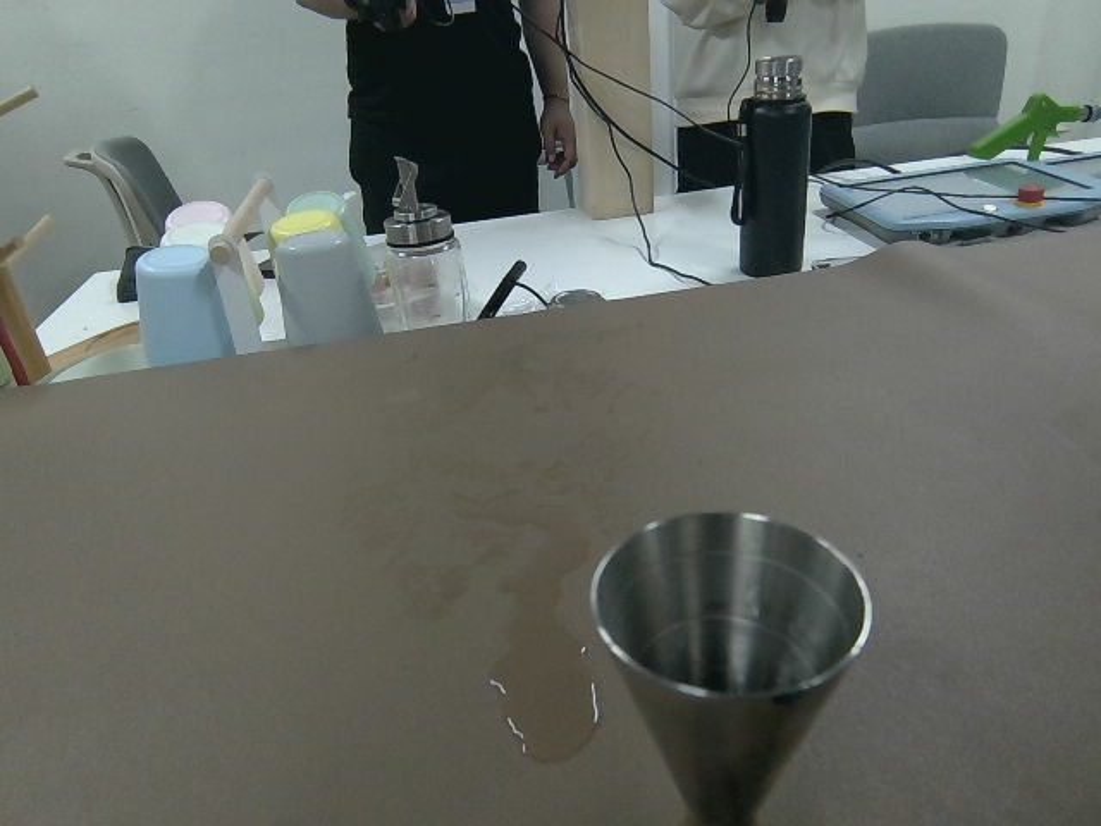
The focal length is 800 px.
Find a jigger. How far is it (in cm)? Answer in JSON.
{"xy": [731, 615], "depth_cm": 20.1}
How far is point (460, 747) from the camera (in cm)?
25.3
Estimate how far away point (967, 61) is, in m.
2.16
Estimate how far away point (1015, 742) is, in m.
0.24
